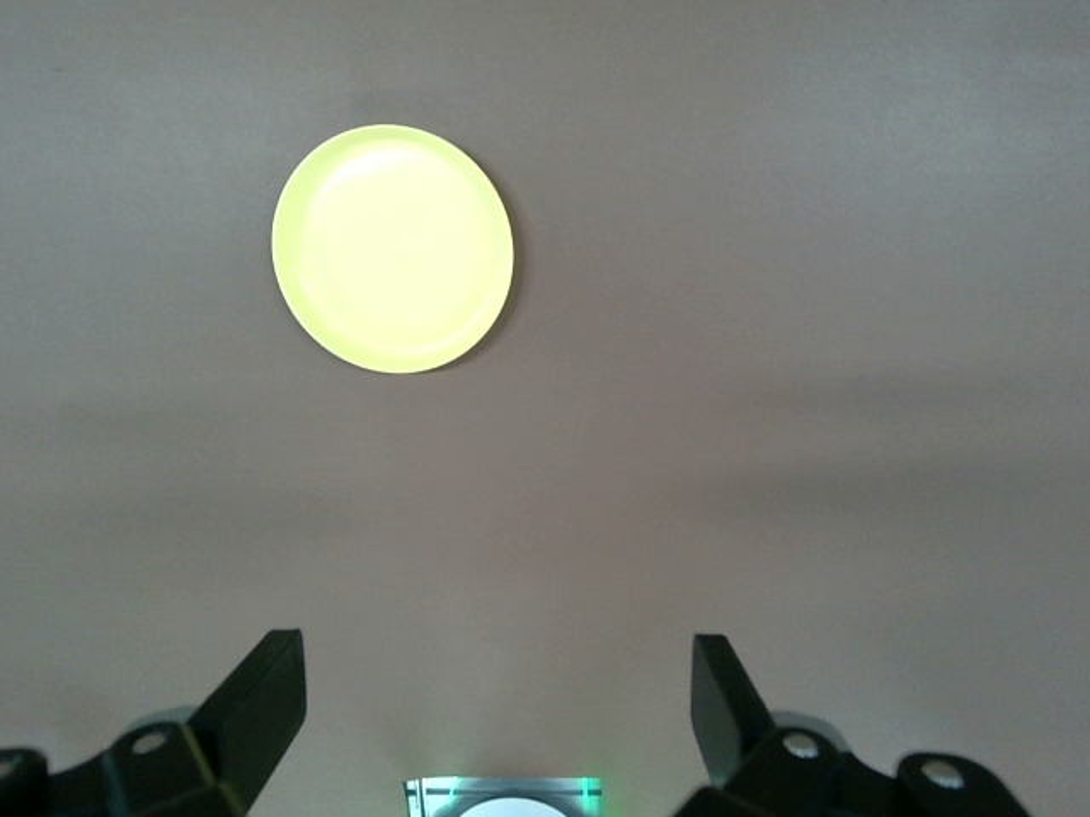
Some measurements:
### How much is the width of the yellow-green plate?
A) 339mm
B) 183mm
B

